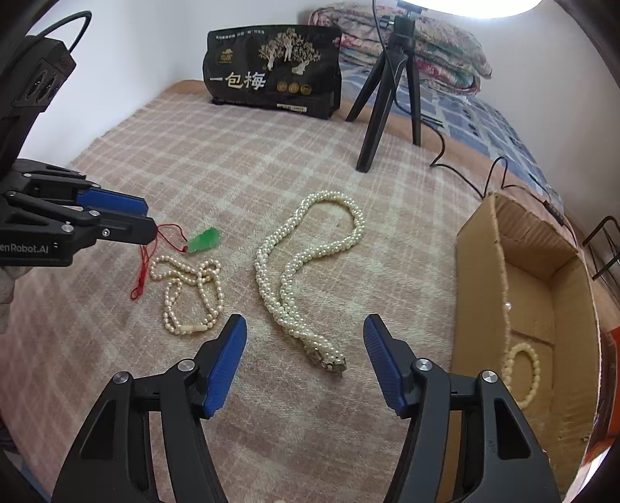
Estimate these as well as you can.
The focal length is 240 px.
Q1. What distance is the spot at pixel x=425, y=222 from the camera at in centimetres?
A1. about 20.5 centimeters

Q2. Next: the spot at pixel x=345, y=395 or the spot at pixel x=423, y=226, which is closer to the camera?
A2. the spot at pixel x=345, y=395

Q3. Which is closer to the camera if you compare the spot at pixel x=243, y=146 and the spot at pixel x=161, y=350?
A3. the spot at pixel x=161, y=350

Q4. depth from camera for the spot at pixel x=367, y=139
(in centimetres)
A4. about 23.7 centimeters

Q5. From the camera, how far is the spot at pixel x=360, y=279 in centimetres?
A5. about 16.8 centimeters

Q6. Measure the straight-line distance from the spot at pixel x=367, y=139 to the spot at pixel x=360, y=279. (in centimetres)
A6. about 16.6 centimeters

